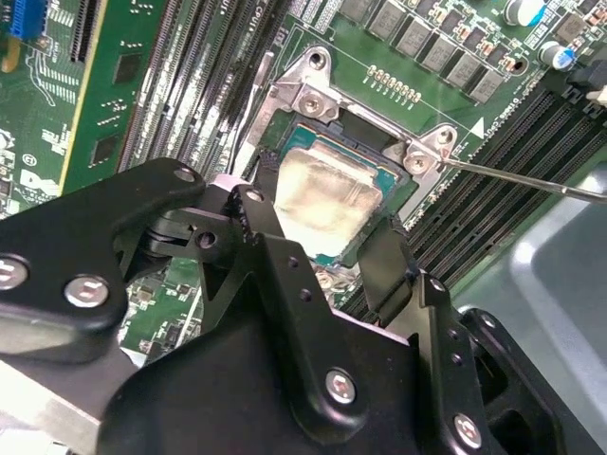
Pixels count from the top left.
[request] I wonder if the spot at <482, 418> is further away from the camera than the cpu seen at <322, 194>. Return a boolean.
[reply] False
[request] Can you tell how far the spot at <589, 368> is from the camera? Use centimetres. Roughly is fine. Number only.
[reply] 13
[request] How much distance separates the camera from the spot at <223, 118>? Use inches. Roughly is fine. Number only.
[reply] 5
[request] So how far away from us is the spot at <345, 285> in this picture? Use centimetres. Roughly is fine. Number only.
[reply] 18
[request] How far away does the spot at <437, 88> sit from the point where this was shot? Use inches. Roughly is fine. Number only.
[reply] 5
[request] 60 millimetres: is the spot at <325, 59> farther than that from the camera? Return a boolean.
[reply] True
